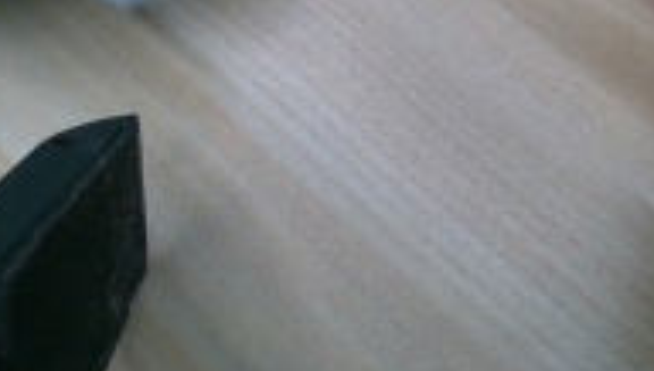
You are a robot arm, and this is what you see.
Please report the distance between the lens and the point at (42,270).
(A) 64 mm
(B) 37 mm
A
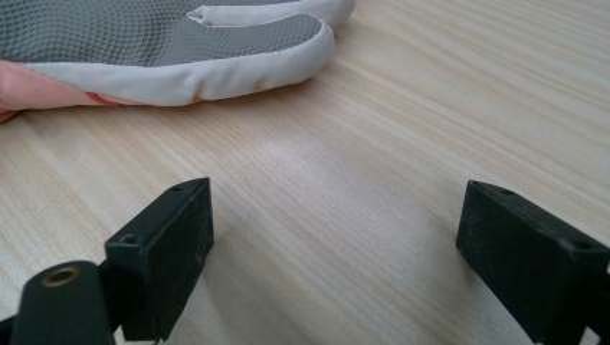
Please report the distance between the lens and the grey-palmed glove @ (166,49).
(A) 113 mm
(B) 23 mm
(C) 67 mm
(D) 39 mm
A
